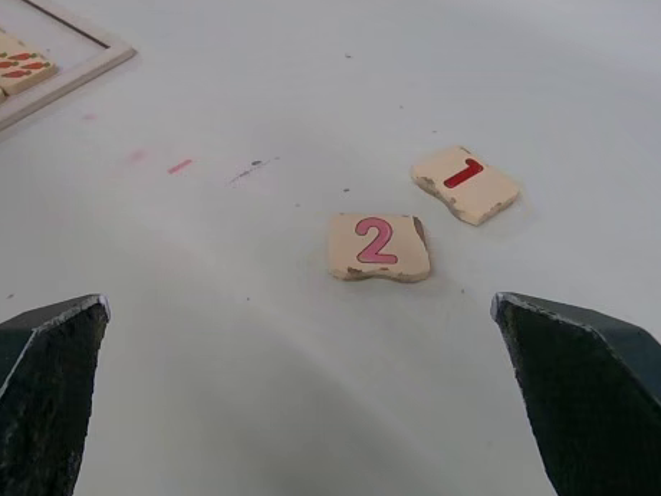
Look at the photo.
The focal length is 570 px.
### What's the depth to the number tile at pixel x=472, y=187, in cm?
22.1 centimeters.

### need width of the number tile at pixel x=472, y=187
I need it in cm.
3.5 centimeters.

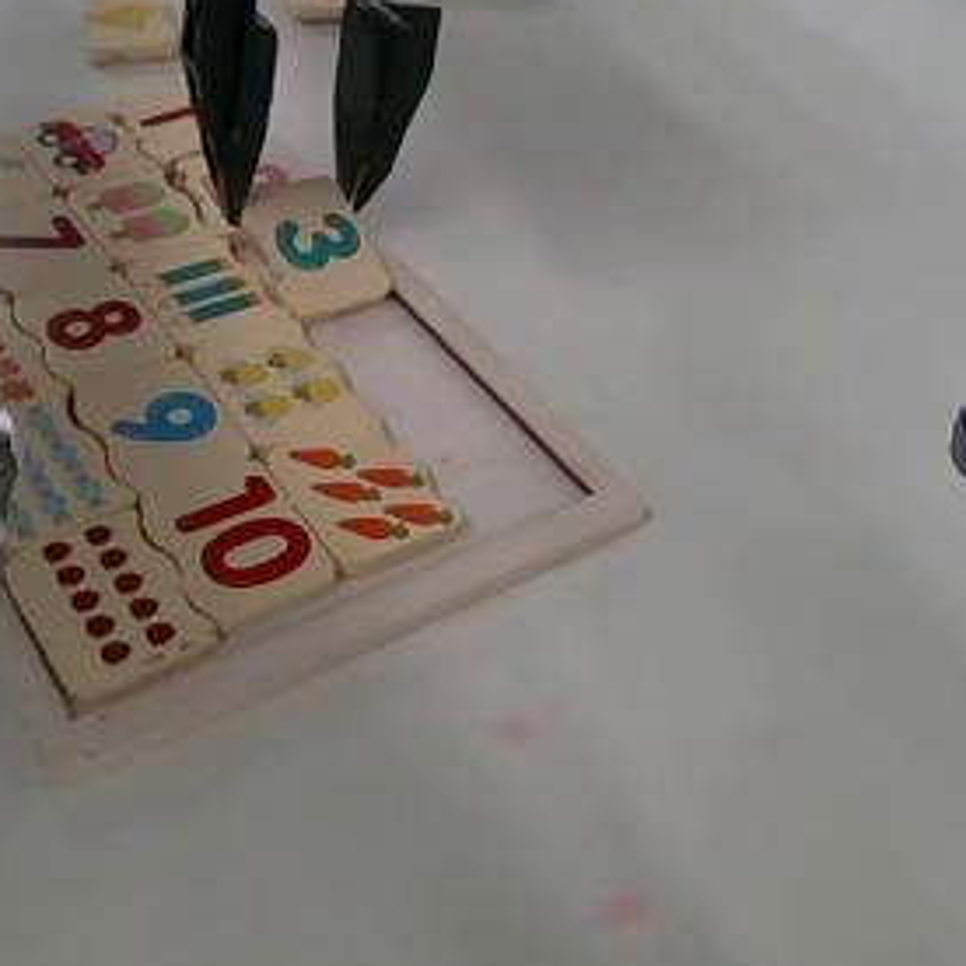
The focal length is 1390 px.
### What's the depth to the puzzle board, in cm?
30.4 centimeters.

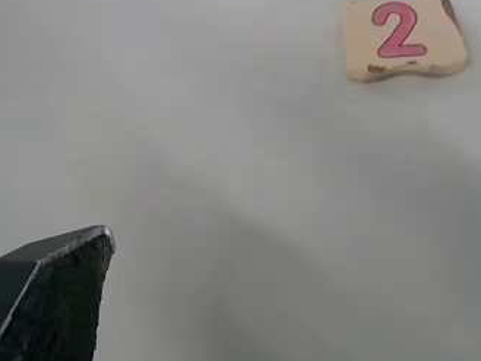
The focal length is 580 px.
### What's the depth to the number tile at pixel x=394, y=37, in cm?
16.6 centimeters.

